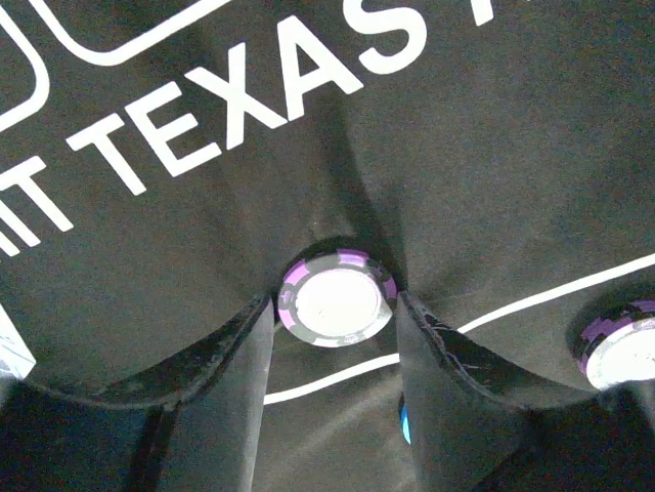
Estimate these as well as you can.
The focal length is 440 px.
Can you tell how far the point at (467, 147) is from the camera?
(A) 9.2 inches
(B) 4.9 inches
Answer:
B
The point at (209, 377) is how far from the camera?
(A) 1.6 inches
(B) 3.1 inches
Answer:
B
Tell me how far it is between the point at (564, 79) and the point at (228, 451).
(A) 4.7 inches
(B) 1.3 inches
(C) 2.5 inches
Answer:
A
